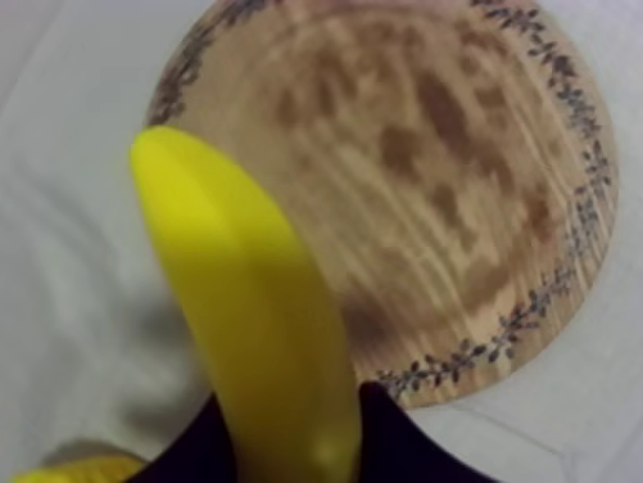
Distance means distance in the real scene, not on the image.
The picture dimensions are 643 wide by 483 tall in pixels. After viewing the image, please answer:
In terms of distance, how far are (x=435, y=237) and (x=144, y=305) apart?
206 millimetres

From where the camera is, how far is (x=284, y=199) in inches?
12.64

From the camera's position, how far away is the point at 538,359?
30.4 cm

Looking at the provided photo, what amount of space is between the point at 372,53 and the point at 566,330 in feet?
0.737

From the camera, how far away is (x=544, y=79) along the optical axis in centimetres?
29.2

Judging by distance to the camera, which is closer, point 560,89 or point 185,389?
point 560,89

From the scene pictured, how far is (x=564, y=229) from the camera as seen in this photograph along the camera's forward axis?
0.293 m

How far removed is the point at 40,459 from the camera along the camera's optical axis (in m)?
0.354

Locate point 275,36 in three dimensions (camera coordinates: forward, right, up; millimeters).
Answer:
(317, -30, 139)

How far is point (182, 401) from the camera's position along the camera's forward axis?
0.334 m

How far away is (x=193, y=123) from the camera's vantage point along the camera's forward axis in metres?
0.322

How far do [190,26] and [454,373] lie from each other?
0.300 metres

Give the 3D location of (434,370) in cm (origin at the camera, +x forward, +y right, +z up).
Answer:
(30.5, 7.3, -8.2)

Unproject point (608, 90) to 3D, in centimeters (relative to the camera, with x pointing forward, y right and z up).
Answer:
(29.0, 20.0, 10.3)

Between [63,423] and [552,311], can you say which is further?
[63,423]

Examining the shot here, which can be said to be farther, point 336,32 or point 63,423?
point 63,423

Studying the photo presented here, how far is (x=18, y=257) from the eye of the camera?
13.82 inches

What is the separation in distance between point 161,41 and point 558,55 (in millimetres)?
280

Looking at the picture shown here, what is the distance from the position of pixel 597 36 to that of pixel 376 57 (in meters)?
0.162

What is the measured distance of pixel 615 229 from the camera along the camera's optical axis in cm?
29.4

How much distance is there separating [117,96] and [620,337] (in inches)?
15.75
